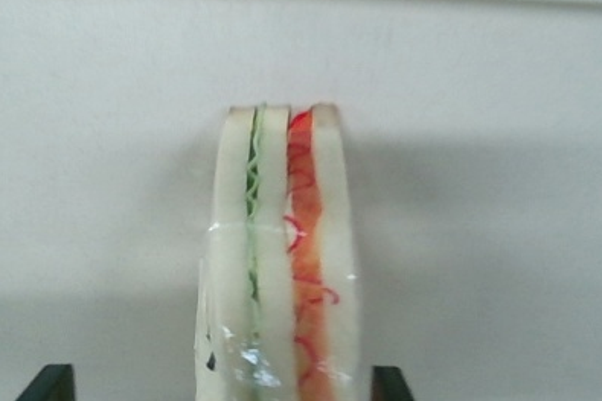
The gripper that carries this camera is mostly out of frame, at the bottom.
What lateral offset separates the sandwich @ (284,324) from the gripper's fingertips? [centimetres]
1.7 cm right

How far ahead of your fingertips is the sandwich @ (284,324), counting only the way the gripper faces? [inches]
~1.3 in

